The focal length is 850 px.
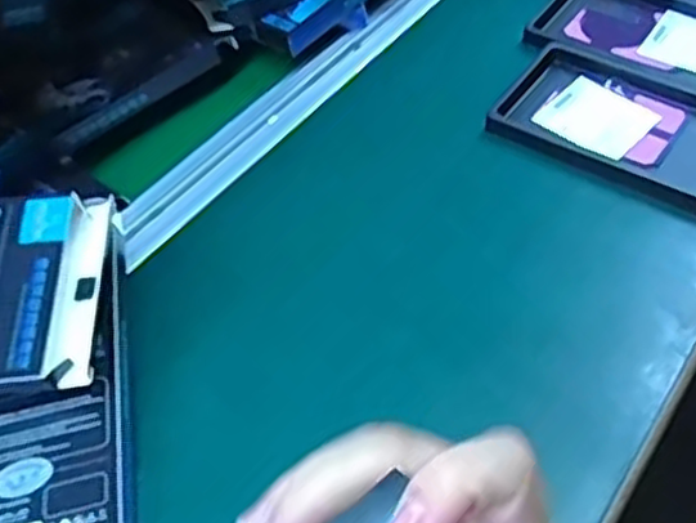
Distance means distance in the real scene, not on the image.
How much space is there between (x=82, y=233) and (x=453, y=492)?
28.2 cm

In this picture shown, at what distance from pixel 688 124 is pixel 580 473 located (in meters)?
0.249

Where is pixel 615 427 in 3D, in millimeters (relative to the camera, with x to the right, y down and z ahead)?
(128, 80, 398)

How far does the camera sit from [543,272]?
463mm

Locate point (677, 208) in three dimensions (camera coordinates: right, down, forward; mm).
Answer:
(192, -31, 470)

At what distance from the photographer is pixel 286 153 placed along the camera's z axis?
0.572 m

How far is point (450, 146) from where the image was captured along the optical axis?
0.536m

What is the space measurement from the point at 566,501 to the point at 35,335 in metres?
0.250

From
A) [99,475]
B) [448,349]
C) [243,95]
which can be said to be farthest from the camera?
[243,95]

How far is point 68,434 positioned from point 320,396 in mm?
115

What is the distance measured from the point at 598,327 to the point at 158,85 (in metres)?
0.317

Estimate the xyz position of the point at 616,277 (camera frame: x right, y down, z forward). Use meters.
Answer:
(0.147, 0.010, 0.451)

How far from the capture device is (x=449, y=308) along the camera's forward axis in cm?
47.0

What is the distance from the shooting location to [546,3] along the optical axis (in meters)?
0.619

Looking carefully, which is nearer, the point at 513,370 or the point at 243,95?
the point at 513,370

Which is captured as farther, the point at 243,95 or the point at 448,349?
the point at 243,95

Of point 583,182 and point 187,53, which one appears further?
point 187,53

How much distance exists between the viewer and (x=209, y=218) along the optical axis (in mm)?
539

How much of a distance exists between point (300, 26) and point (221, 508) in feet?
1.060

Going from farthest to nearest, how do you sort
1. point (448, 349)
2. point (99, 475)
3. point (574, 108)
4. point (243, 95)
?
point (243, 95) → point (574, 108) → point (448, 349) → point (99, 475)

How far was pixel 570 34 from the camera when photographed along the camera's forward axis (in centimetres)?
58.6

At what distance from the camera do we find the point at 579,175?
500 mm

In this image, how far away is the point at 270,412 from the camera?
0.456 m
